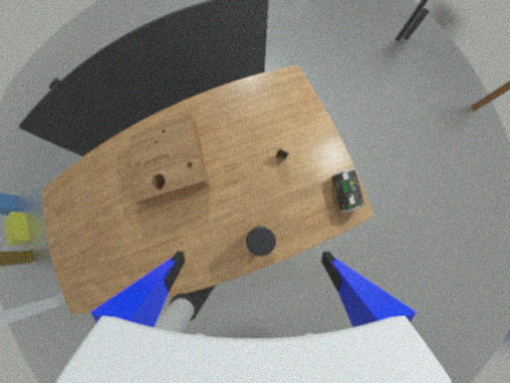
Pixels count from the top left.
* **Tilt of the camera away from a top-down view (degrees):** 8
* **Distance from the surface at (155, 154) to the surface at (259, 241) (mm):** 366
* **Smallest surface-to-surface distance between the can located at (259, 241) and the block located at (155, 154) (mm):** 169
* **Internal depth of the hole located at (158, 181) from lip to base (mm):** 59
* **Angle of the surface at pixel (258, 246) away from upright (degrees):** 90
